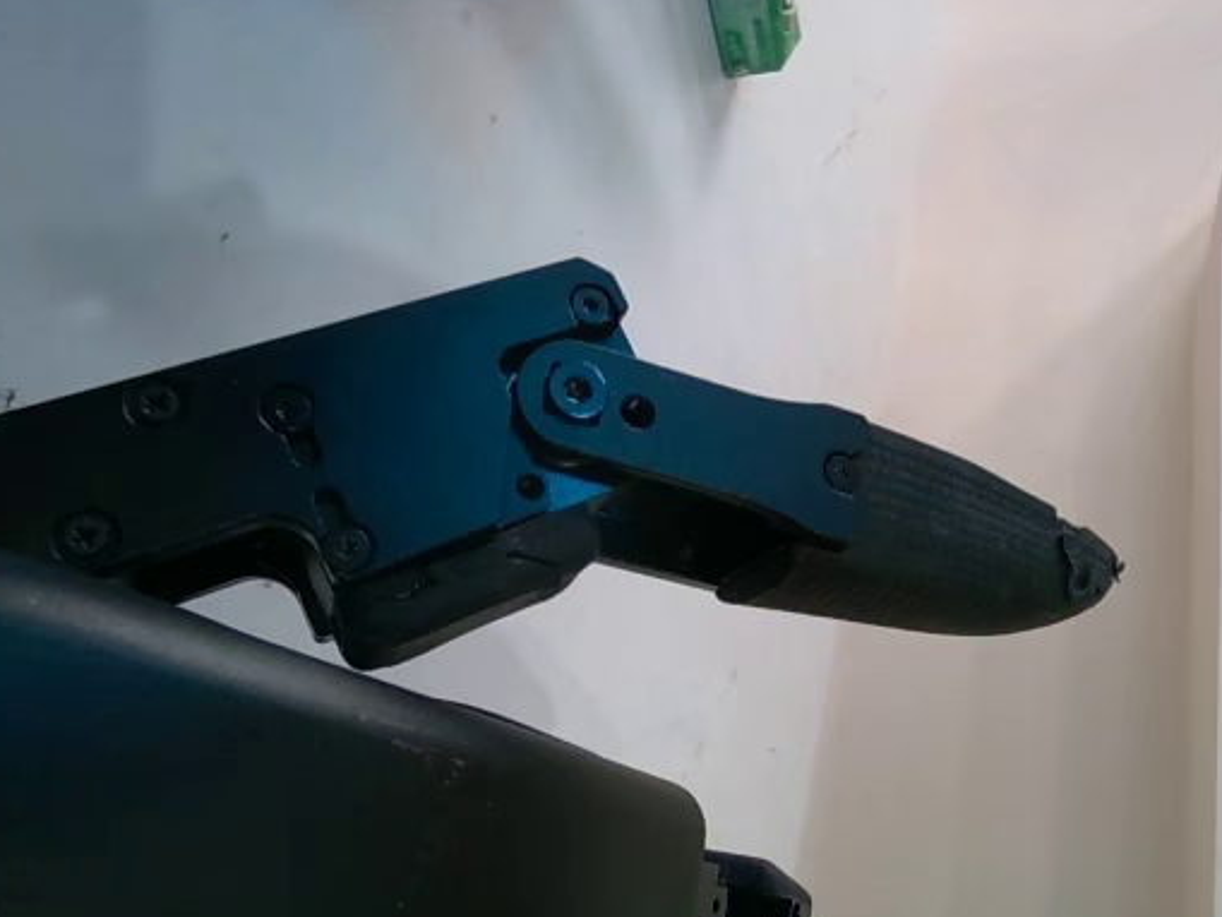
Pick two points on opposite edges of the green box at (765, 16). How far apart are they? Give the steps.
True size ~ 3.4 cm
Opposite edges: (714, 28), (796, 10)
Size in the image = sqrt((796 - 714)**2 + (28 - 10)**2) = 84 px
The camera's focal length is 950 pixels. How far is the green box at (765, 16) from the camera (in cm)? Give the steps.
Depth = focal length * true size / size in the image = 950 * 3.4 / 84 = 38.5 cm
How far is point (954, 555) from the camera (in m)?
0.09
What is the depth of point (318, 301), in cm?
20.8
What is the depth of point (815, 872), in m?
0.57
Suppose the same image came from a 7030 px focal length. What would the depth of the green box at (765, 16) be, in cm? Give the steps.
Depth = focal length * true size / size in the image = 7030 * 3.4 / 84 = 284.5 cm
